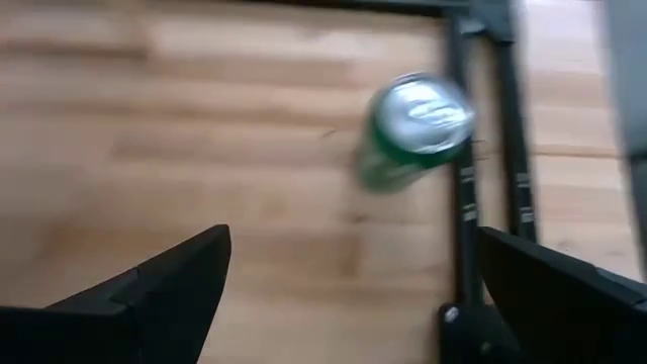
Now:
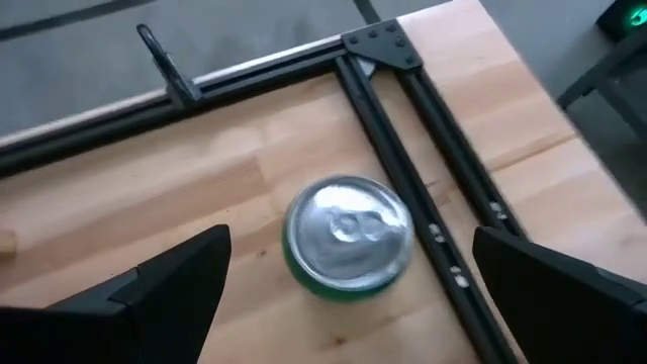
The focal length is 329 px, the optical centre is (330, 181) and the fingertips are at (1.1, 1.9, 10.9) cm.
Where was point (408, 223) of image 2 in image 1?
[467, 123]
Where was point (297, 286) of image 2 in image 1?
[344, 169]
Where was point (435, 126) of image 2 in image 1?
[506, 97]
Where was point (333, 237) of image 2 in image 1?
[408, 115]
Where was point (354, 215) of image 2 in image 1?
[429, 105]
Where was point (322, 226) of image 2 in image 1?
[401, 107]
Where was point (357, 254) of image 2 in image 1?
[421, 129]
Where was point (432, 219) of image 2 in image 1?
[467, 165]
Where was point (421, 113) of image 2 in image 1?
[499, 83]
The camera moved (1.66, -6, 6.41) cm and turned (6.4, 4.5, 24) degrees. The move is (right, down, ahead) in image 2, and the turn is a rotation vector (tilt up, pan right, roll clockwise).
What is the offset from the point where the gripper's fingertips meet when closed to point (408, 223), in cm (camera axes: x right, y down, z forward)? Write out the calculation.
Same point in image 1: (467, 123)
Lens distortion: small
Without the rotation = (467, 123) rotated by (-6.4, -4.5, -24) degrees = (410, 117)
Parallax in y = 117 - 223 = -106 px
Pixels from centre = 117 - 181 = -64 px
Depth = (focal length · move down - pixels from centre · move ahead) / parallax = (329 · (-6) - (-64) · 6.41) / (-106) = (-1974 - (-410.24)) / (-106) = -1563.76 / (-106) = 14.8 cm
Right of the camera = (x - centre x) · depth / focal length = (408 - 330) · 14.8 / 329 = 3.5 cm
Down from the camera = (y - centre y) · depth / focal length = (223 - 181) · 14.8 / 329 = 1.9 cm
Offset = (right, down, depth) - fingertips = (3.5, 1.9, 14.8) - (1.1, 1.9, 10.9) = (2.4, 0.0, 3.9) cm
Between the fingers? no
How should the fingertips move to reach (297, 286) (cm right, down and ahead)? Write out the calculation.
Same point in image 1: (344, 169)
Lens distortion: small
Without the rotation = (344, 169) rotated by (-6.4, -4.5, -24) degrees = (320, 205)
Parallax in y = 205 - 286 = -81 px
Pixels from centre = 205 - 181 = 24 px
Depth = (focal length · move down - pixels from centre · move ahead) / parallax = (329 · (-6) - 24 · 6.41) / (-81) = (-1974 - 153.84) / (-81) = -2127.84 / (-81) = 26.3 cm
Right of the camera = (x - centre x) · depth / focal length = (297 - 330) · 26.3 / 329 = -2.6 cm
Down from the camera = (y - centre y) · depth / focal length = (286 - 181) · 26.3 / 329 = 8.4 cm
Offset = (right, down, depth) - fingertips = (-2.6, 8.4, 26.3) - (1.1, 1.9, 10.9) = (-3.7, 6.5, 15.4) cm
Between the fingers? no
